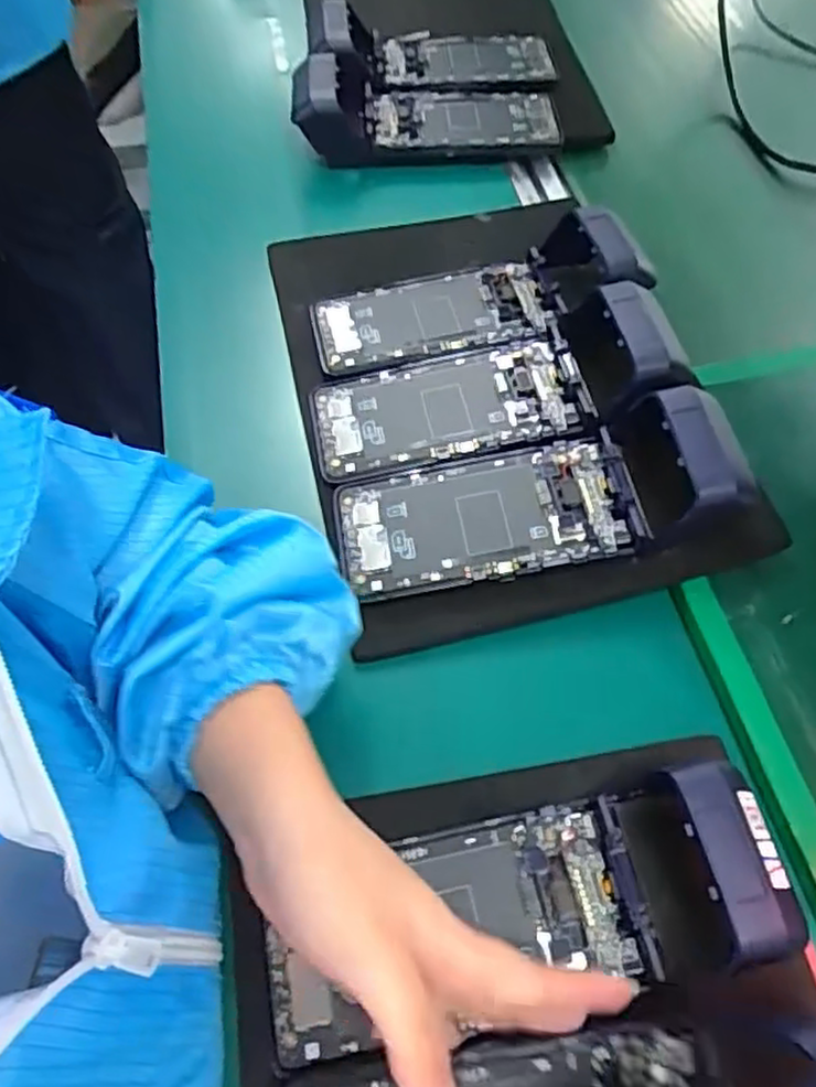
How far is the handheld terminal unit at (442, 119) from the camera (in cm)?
64.9
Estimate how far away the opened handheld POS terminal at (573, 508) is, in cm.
43.9
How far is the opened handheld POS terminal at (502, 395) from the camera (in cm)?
48.6
